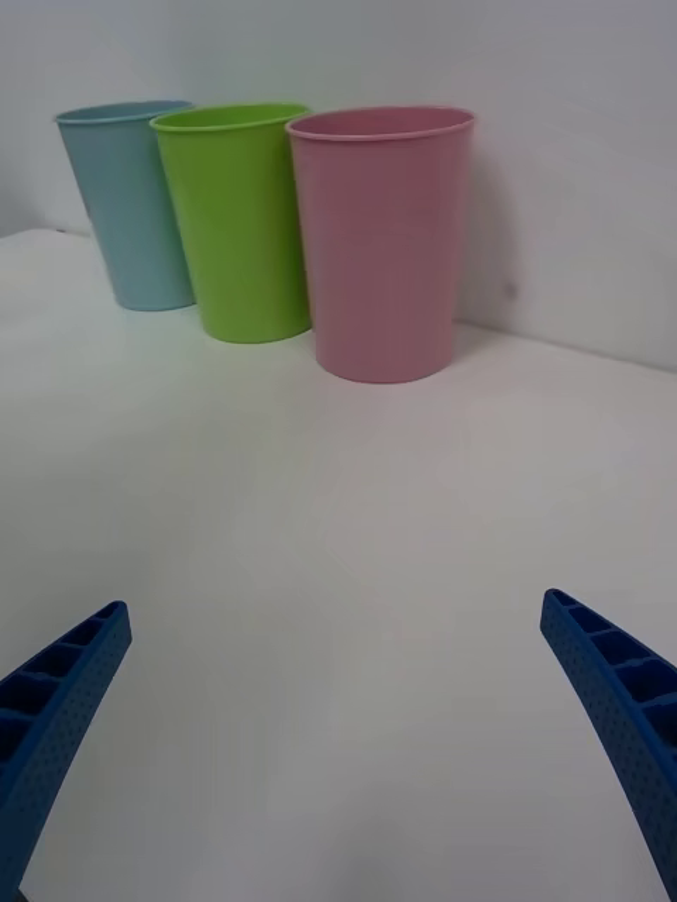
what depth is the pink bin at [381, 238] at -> about 46.1 cm
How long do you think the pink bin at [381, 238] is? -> about 26.1 cm
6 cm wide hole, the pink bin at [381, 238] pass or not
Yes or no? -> no
